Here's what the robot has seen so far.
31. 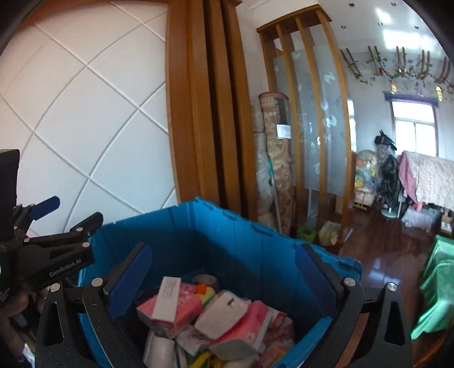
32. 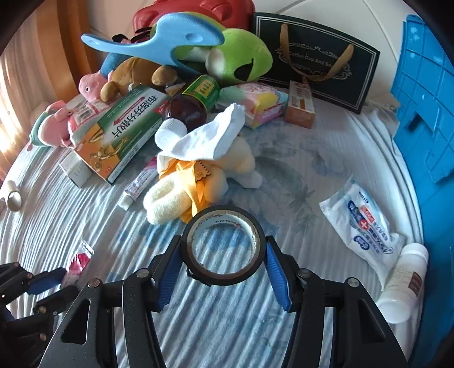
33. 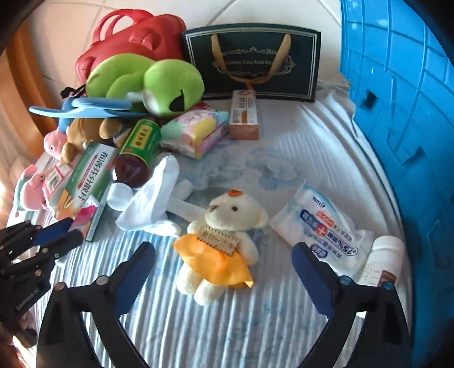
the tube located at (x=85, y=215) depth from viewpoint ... 5 in
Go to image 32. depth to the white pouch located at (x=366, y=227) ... 5 in
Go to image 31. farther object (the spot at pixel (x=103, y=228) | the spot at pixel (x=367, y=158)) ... The spot at pixel (x=367, y=158)
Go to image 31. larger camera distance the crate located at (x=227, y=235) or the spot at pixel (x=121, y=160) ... The spot at pixel (x=121, y=160)
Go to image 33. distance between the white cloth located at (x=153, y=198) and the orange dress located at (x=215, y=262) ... 3 in
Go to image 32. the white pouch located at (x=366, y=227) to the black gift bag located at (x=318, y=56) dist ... 13 in
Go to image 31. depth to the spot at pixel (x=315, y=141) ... 45 in
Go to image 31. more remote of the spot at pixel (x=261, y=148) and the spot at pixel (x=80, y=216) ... The spot at pixel (x=261, y=148)
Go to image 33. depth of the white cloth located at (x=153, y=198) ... 5 in
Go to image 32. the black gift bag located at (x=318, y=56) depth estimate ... 9 in
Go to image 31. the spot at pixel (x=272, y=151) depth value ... 44 in
